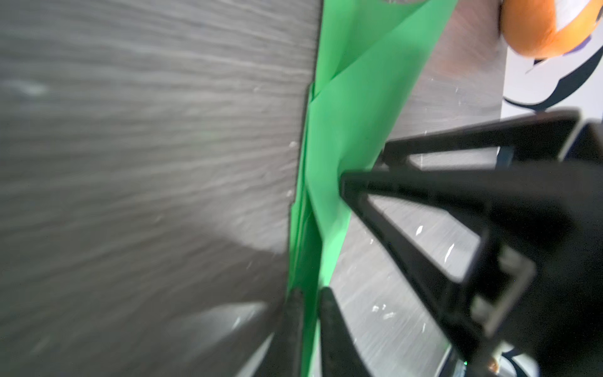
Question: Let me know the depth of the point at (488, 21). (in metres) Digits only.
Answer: 0.283

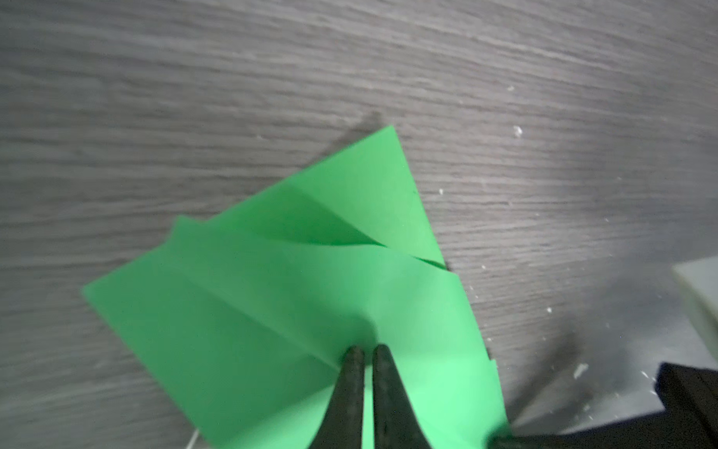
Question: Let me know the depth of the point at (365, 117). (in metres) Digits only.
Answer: 0.082

